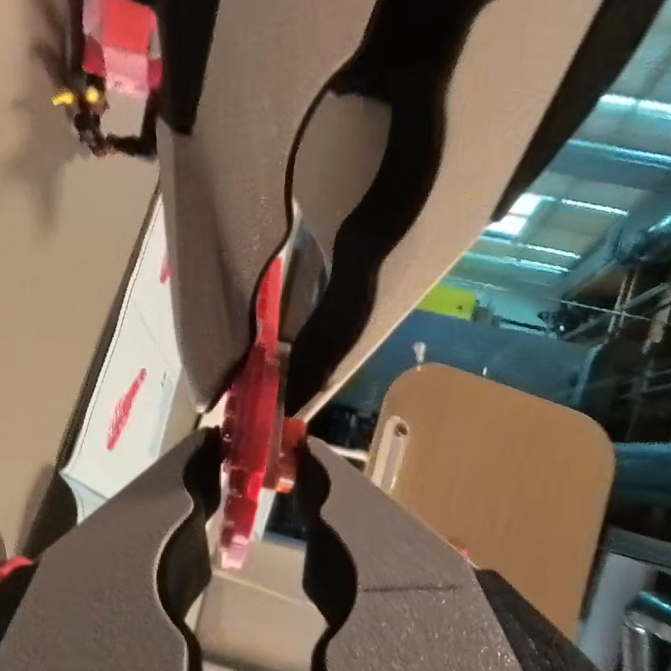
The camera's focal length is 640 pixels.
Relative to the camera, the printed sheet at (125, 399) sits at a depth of 35.7 cm.
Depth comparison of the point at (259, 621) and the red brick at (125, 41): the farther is the point at (259, 621).
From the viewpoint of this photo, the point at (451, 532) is 57.3 cm away.
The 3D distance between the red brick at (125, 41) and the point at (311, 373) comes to 17.2 cm.
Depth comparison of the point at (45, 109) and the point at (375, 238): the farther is the point at (45, 109).
